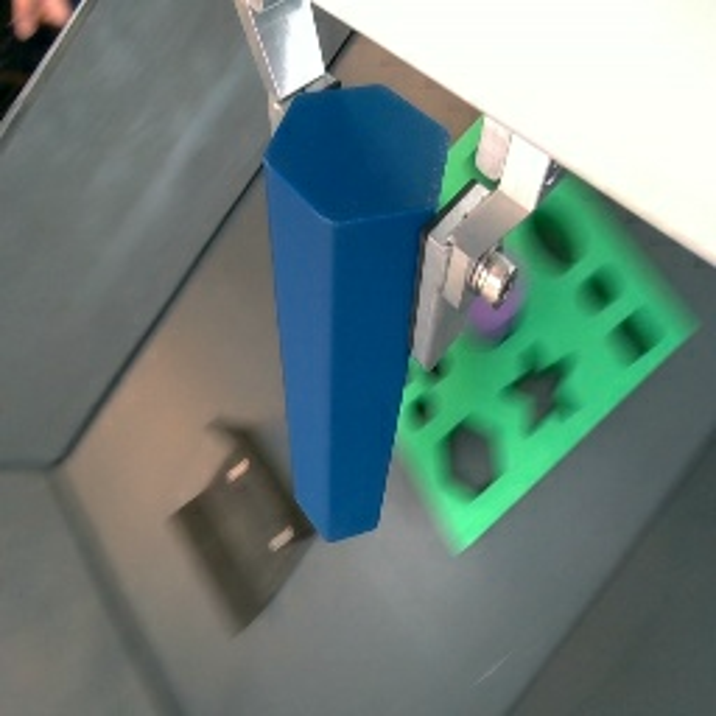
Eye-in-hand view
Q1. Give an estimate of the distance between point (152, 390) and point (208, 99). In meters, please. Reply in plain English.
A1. About 0.269 m, straight-line.

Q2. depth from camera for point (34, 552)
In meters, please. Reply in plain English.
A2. That's 0.505 m.

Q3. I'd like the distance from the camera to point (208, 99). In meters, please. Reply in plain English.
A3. 0.502 m, roughly.

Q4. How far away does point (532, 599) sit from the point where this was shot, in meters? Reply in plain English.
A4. Maybe 0.393 m.

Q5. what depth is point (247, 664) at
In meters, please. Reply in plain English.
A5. Looks like 0.457 m.

